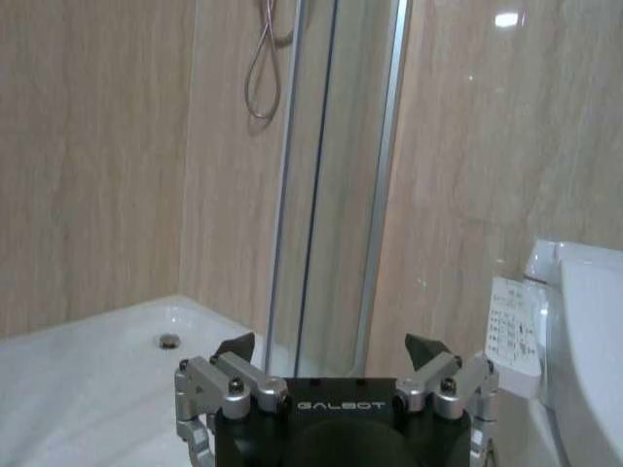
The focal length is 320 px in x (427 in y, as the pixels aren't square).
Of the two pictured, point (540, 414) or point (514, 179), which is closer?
point (540, 414)

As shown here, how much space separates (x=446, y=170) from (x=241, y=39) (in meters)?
0.839

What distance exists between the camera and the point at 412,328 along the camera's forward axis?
3.225ft

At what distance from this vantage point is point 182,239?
55.59 inches

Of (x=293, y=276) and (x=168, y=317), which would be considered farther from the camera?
(x=168, y=317)

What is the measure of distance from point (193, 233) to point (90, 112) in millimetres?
496

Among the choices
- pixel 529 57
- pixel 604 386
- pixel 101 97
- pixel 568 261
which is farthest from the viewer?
pixel 101 97

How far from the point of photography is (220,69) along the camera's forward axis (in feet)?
4.152

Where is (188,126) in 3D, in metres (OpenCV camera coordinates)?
(-0.550, -0.359, 1.360)

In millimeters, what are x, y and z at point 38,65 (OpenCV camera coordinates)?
(-808, -376, 921)

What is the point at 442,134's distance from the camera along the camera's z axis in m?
0.906

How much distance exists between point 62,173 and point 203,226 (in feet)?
1.600

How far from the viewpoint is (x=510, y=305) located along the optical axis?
21.75 inches

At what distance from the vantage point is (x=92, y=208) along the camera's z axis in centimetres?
108.8

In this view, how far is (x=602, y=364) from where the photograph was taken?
1.226 ft

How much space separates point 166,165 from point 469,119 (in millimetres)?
1134

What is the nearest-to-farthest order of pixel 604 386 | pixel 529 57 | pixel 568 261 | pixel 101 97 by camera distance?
pixel 604 386, pixel 568 261, pixel 529 57, pixel 101 97

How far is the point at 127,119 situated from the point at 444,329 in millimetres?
1213

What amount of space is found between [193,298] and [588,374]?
135.4 centimetres

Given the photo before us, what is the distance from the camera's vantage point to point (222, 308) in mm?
1325

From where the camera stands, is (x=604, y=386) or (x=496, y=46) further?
(x=496, y=46)

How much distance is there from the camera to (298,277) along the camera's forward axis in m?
0.685

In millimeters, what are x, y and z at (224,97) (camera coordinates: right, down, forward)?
(-366, -419, 1260)
